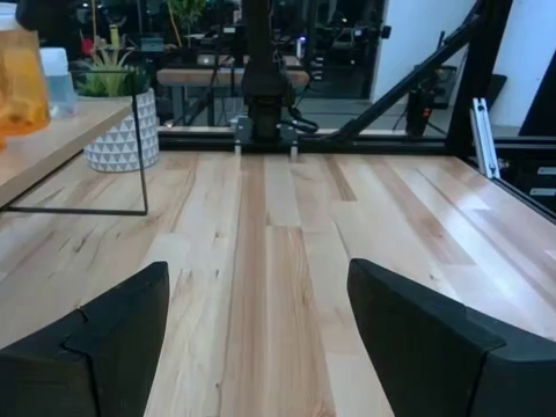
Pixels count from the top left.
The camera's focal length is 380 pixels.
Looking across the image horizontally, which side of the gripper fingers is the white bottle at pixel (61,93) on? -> Left
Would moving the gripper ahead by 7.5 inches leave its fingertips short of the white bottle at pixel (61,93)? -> Yep
